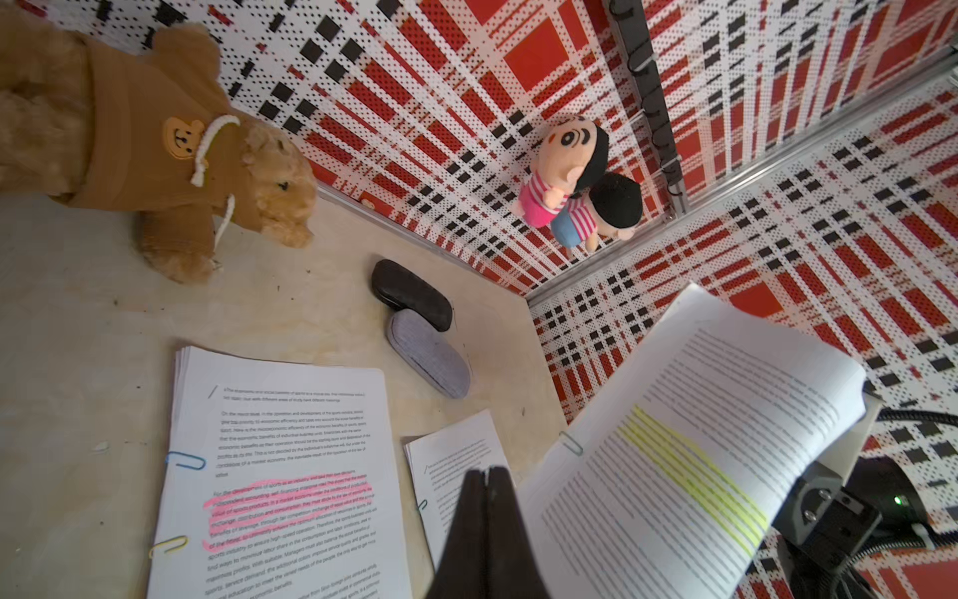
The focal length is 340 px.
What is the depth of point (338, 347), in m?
0.405
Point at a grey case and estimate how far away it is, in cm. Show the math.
Pixel: (420, 344)
Edges: (392, 316), (467, 392)
Span in the image = sqrt((467 - 392)**2 + (392 - 316)**2) = 107 px
True span ~ 16.0 cm
Distance = focal length * true span / span in the image = 340 * 16.0 / 107 = 50.8 cm
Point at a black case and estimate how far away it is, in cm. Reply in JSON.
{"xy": [400, 290], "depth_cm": 49.6}
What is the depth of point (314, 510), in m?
0.309
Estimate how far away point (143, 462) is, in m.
0.237
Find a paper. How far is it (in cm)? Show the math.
Pixel: (287, 514)
Edges: (166, 473), (396, 473)
Span in the image = 396 - 166 = 230 px
True span ~ 20.5 cm
Distance = focal length * true span / span in the image = 340 * 20.5 / 230 = 30.3 cm
